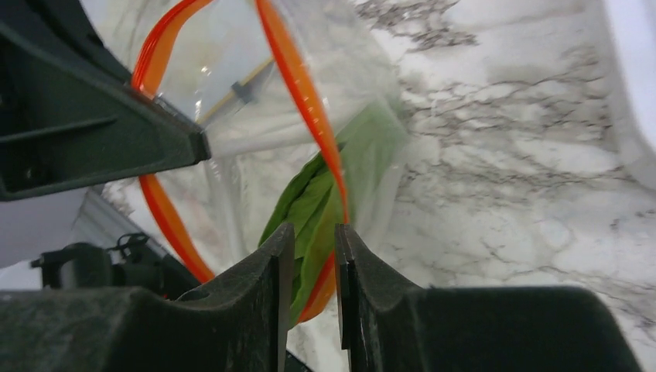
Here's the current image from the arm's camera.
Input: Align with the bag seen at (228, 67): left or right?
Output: Going by the photo, left.
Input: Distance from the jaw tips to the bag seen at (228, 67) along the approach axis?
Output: Close to 0.322 metres.
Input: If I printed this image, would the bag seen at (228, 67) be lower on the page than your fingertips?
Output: No.
